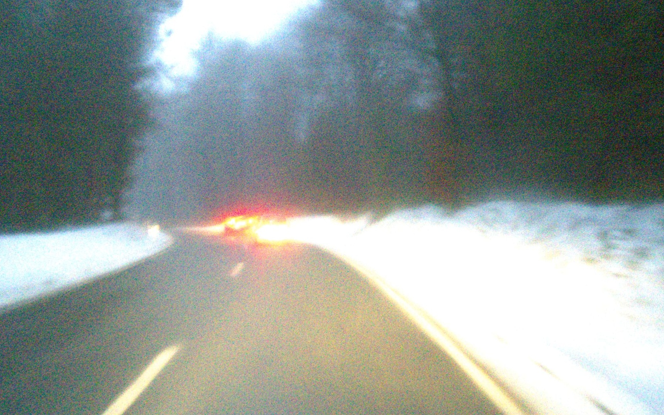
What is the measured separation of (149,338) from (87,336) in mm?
826

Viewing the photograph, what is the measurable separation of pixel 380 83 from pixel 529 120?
9.06 m

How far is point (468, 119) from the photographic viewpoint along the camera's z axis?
78.2 feet

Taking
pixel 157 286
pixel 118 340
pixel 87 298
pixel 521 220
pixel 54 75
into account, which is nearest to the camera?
pixel 118 340

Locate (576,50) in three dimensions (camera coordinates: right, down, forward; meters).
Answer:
(5.39, -3.30, 13.60)

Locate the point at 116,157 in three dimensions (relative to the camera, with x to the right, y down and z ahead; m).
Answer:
(-13.64, -3.01, 39.13)

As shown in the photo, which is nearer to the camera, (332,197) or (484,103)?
(484,103)

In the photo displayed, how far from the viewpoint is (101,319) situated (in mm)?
8613

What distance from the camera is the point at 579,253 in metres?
10.1

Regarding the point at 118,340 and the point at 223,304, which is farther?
the point at 223,304

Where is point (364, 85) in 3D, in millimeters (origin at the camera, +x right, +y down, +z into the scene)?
(1398, -4999, 26524)

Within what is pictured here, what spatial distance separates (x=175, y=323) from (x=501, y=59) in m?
11.3

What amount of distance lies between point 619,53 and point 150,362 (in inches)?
433

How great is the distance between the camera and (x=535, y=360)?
19.9ft

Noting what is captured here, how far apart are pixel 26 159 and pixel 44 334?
16356mm

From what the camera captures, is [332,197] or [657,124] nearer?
[657,124]

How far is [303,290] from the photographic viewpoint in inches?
474

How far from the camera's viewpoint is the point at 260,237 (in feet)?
88.7

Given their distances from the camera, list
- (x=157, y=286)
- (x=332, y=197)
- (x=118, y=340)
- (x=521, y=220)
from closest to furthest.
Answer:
(x=118, y=340)
(x=157, y=286)
(x=521, y=220)
(x=332, y=197)

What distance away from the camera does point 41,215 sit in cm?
2771

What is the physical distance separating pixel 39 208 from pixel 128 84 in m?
6.80

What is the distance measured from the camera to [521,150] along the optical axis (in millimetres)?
20244

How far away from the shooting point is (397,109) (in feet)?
90.4
